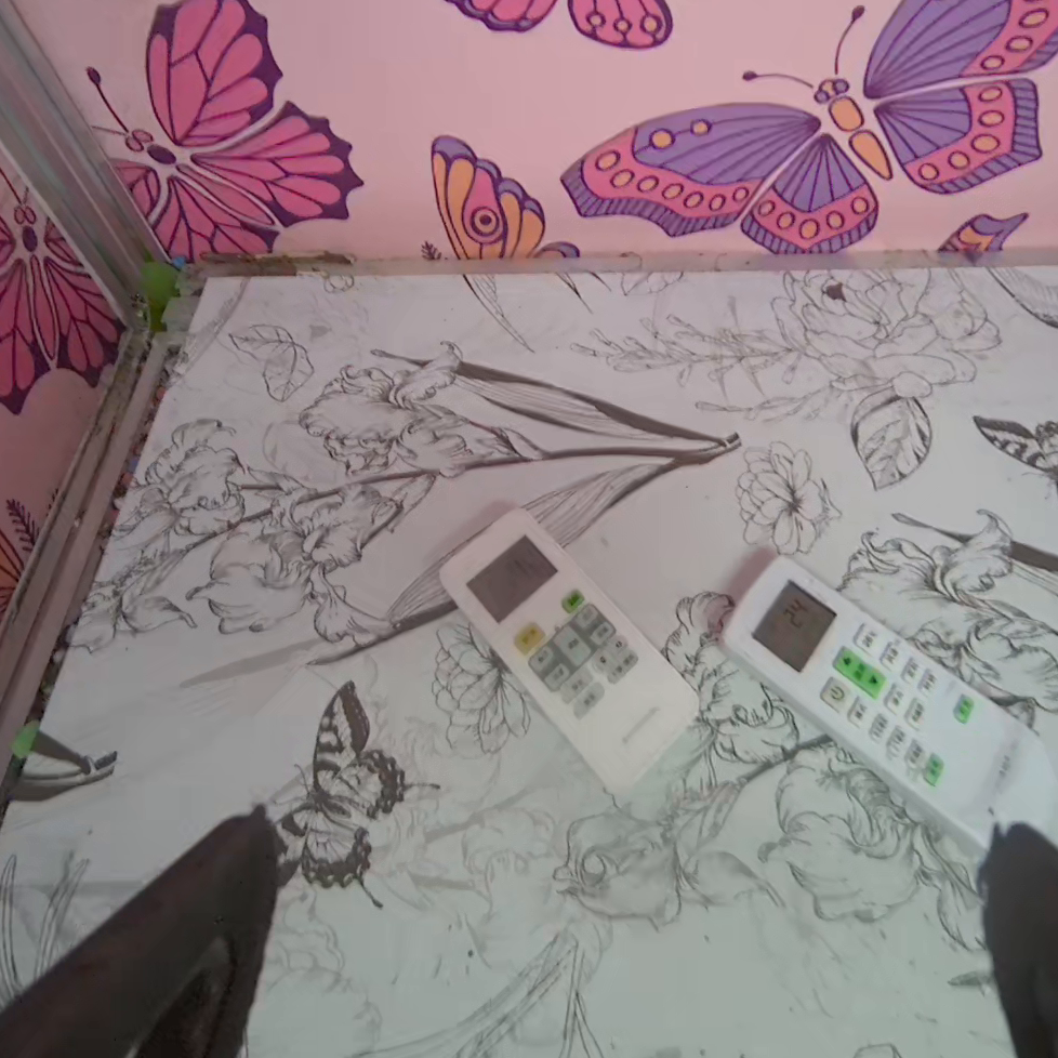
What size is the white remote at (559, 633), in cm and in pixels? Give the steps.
True size ≈ 13.1 cm
Endpoints: (477, 537), (662, 753)
Apparent size = sqrt((662 - 477)^2 + (753 - 537)^2) = 284 px
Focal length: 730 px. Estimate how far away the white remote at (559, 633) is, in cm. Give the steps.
Distance from the camera = focal length * true size / apparent size = 730 * 13.1 / 284 = 33.7 cm
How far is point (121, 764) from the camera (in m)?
0.321
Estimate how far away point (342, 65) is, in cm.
41.7
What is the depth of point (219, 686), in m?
0.340
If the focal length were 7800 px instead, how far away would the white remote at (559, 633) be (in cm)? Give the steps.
Distance from the camera = focal length * true size / apparent size = 7800 * 13.1 / 284 = 359.8 cm
